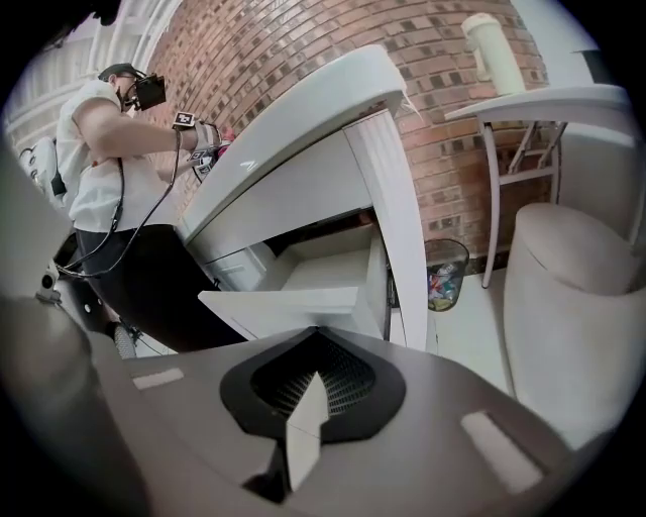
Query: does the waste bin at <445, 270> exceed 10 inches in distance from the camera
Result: Yes.
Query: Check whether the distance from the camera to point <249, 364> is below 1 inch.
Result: No.
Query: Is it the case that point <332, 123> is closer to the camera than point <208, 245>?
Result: Yes.
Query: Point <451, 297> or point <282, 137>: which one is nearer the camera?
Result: I'd say point <282, 137>.
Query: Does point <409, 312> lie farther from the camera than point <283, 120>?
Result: Yes.
